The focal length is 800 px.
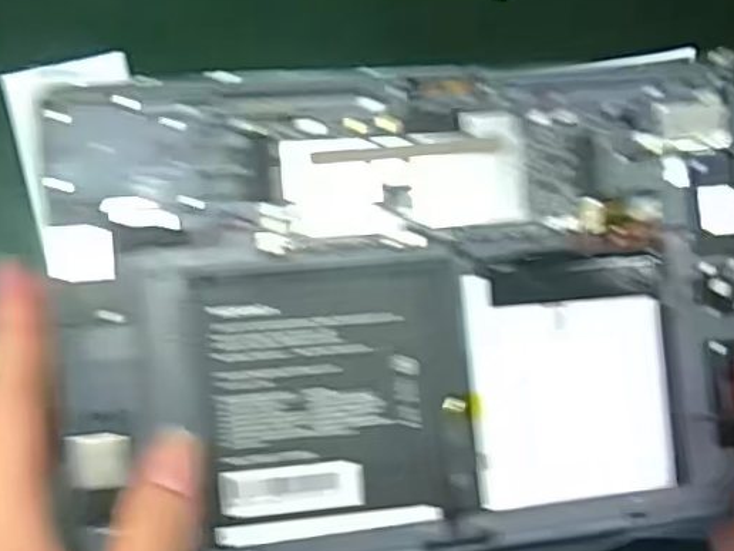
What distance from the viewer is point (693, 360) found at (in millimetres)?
309

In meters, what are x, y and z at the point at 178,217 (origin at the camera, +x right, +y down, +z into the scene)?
(-0.064, -0.019, 0.268)

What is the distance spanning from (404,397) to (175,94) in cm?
12.9

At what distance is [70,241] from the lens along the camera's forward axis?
0.256m

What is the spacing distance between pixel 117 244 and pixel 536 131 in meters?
0.155

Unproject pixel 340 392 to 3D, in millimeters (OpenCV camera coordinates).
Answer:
(-9, 40, 272)

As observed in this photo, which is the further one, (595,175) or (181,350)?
(595,175)

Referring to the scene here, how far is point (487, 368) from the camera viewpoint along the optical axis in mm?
283

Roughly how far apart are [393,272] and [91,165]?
0.107m

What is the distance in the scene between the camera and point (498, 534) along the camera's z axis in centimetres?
27.9

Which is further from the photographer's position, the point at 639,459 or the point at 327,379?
the point at 639,459

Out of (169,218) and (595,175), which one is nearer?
(169,218)

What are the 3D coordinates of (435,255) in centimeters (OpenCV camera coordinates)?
(2.4, -0.6, 28.5)

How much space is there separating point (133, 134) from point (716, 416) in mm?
233

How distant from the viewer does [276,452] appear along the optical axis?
264mm

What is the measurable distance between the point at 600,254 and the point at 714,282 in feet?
0.157

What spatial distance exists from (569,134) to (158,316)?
6.44 inches

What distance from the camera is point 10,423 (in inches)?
8.43

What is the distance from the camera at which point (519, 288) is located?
29.2 cm

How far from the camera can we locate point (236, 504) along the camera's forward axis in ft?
0.850

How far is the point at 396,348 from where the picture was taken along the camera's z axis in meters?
0.279
